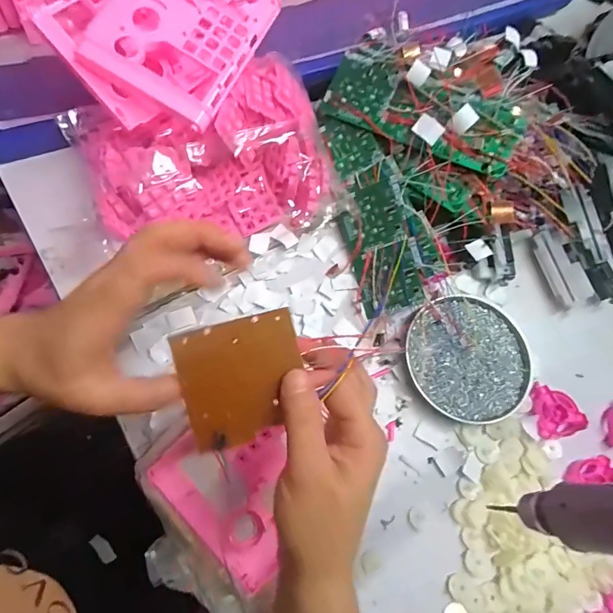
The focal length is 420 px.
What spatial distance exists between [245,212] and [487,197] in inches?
10.46

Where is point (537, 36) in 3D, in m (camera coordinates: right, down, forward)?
(0.306, -0.358, 0.550)

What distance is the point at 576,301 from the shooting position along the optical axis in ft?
1.65

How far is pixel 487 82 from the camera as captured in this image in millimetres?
425

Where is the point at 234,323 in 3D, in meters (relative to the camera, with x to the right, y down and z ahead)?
(-0.041, 0.010, 0.239)

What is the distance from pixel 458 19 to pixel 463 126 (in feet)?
0.87

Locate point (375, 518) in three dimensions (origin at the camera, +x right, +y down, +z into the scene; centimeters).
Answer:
(6.6, 20.4, 40.0)

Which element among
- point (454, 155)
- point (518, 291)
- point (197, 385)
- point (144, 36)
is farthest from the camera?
point (518, 291)

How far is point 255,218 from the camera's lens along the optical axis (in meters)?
0.46

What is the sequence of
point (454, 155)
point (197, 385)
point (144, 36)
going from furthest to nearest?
point (454, 155), point (144, 36), point (197, 385)

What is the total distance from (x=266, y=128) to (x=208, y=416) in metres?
0.29

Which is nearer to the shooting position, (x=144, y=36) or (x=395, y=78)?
(x=144, y=36)

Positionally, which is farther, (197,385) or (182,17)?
(182,17)

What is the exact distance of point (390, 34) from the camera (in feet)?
1.75

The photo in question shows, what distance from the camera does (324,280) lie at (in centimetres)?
47.5

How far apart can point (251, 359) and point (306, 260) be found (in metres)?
0.25

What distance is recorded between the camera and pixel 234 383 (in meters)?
0.24

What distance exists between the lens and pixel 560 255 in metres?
0.48

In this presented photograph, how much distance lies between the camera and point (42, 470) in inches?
19.35

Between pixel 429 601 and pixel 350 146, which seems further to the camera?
pixel 350 146

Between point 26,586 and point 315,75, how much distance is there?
587 millimetres

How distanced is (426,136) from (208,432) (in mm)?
369

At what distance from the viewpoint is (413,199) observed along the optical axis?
1.586 feet
